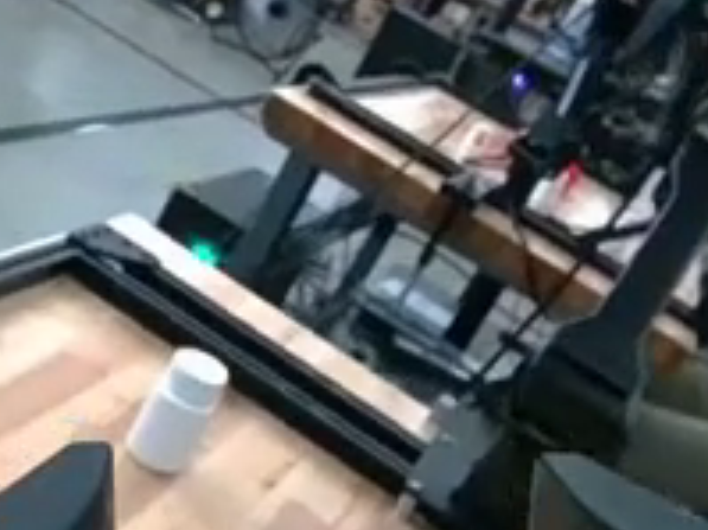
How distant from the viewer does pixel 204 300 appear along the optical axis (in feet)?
3.01

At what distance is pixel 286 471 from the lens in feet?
2.57

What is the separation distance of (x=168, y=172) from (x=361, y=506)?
3.32 m

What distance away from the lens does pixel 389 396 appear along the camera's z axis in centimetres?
98.5

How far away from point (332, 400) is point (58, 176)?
2753mm

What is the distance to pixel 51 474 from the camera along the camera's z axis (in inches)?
3.72

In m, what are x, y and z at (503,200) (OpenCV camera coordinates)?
(0.242, -0.104, 1.963)

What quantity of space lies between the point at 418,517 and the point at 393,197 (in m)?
1.10

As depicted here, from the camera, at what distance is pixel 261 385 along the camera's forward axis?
0.85 meters

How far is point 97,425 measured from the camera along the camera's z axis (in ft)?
2.31

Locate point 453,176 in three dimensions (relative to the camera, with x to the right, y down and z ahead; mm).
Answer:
(162, -149, 1995)

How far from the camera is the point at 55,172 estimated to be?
3.45 meters

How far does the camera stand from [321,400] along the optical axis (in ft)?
2.94

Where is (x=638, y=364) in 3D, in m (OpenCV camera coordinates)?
(0.191, 0.069, 0.808)

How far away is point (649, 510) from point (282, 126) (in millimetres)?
1849

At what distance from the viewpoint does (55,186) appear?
11.052ft
